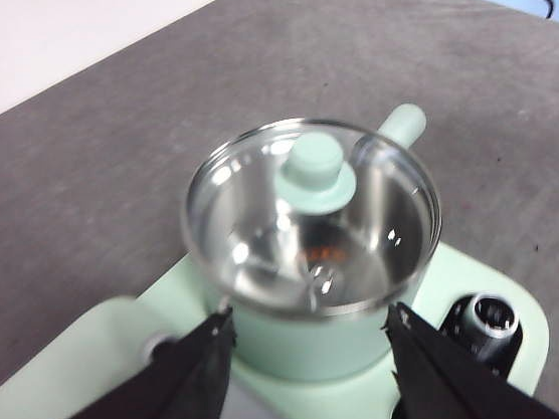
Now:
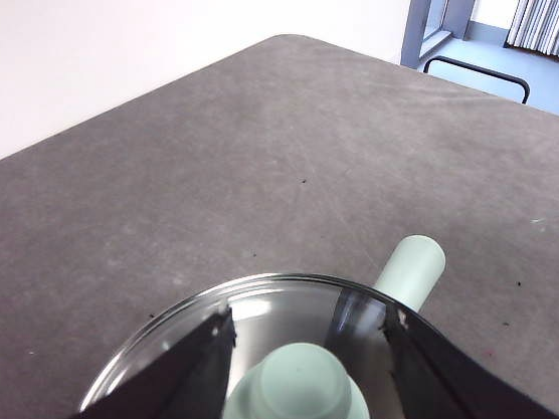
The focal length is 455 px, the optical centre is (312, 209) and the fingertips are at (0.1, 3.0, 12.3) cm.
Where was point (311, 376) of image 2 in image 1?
[323, 146]
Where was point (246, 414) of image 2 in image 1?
[286, 174]
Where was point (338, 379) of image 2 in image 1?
[338, 150]
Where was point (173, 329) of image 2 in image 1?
[239, 150]
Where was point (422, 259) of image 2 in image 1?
[409, 120]
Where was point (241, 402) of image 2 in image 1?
[284, 169]
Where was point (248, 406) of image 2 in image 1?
[287, 169]
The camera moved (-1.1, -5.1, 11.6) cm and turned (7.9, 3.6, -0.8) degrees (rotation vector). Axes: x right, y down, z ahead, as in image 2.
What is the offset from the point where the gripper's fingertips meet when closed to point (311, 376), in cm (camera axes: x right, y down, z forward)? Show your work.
Match in image 1: (323, 146)
Lens distortion: small
Corrected for the turn = (323, 146) rotated by (-7.9, -3.6, 0.8) degrees = (295, 209)
Shift in y = 209 − 376 = -167 px
Pixels from centre = 209 − 209 = 0 px
Depth = (focal length × move down − pixels from centre × move ahead) ÷ shift = (455 × (-5.1) − 0 × 11.6) ÷ (-167) = (-2320.5 − 0) ÷ (-167) = -2320.5 ÷ (-167) = 13.9 cm
Right of the camera = (x − centre x) × depth ÷ focal length = (311 − 312) × 13.9 ÷ 455 = 0.0 cm
Down from the camera = (y − centre y) × depth ÷ focal length = (376 − 209) × 13.9 ÷ 455 = 5.1 cm
Offset = (right, down, depth) − fingertips = (0.0, 5.1, 13.9) − (0.1, 3.0, 12.3) = (-0.1, 2.1, 1.6) cm
Between the fingers? no
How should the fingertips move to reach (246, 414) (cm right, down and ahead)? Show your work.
Match in image 1: (286, 174)
Lens distortion: small
Corrected for the turn = (286, 174) rotated by (-7.9, -3.6, 0.8) degrees = (257, 236)
Shift in y = 236 − 414 = -178 px
Pixels from centre = 236 − 209 = 27 px
Depth = (focal length × move down − pixels from centre × move ahead) ÷ shift = (455 × (-5.1) − 27 × 11.6) ÷ (-178) = (-2320.5 − 313.2) ÷ (-178) = -2633.7 ÷ (-178) = 14.8 cm
Right of the camera = (x − centre x) × depth ÷ focal length = (246 − 312) × 14.8 ÷ 455 = -2.1 cm
Down from the camera = (y − centre y) × depth ÷ focal length = (414 − 209) × 14.8 ÷ 455 = 6.7 cm
Offset = (right, down, depth) − fingertips = (-2.1, 6.7, 14.8) − (0.1, 3.0, 12.3) = (-2.2, 3.7, 2.5) cm
Between the fingers? no
